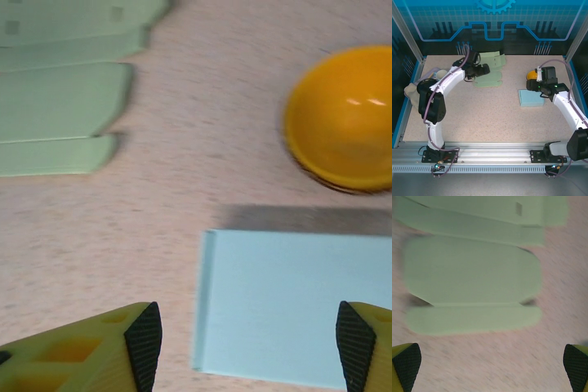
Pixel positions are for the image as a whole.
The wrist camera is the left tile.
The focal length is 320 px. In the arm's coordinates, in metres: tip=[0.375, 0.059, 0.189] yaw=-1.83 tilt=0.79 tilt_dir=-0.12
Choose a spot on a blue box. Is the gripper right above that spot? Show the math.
Blue box: pixel (308, 314)
Going straight down, the gripper lands at: (275, 309)
Error right in the picture ~ 0.023 m
Error up in the picture ~ -0.003 m
Picture right, in the arm's axes = (cos(yaw), sin(yaw)) = (cos(-1.83), sin(-1.83)) = (-0.256, -0.967)
Picture up, in the arm's axes = (-sin(yaw), cos(yaw)) = (0.967, -0.256)
Move = error right * picture right + error up * picture up = 0.023 * (-0.256, -0.967) + (-0.003) * (0.967, -0.256) = (-0.009, -0.021) m
Goal = tip + move = (0.375, 0.059) + (-0.009, -0.021) = (0.366, 0.038) m
Distance to move = sqrt((-0.009)**2 + (-0.021)**2) = 0.023 m
Lined up (within 0.02 m)? 0.023 >= 0.02, so no
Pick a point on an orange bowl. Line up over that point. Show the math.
Orange bowl: pixel (369, 114)
Going straight down, the gripper lands at: (275, 309)
Error right in the picture ~ 0.080 m
Error up in the picture ~ 0.145 m
Picture right, in the arm's axes = (cos(yaw), sin(yaw)) = (cos(-1.83), sin(-1.83)) = (-0.256, -0.967)
Picture up, in the arm's axes = (-sin(yaw), cos(yaw)) = (0.967, -0.256)
Move = error right * picture right + error up * picture up = 0.080 * (-0.256, -0.967) + 0.145 * (0.967, -0.256) = (0.120, -0.114) m
Goal = tip + move = (0.375, 0.059) + (0.120, -0.114) = (0.495, -0.055) m
Distance to move = sqrt(0.120**2 + (-0.114)**2) = 0.166 m
Lined up before the move (within 0.02 m)? 0.166 >= 0.02, so no
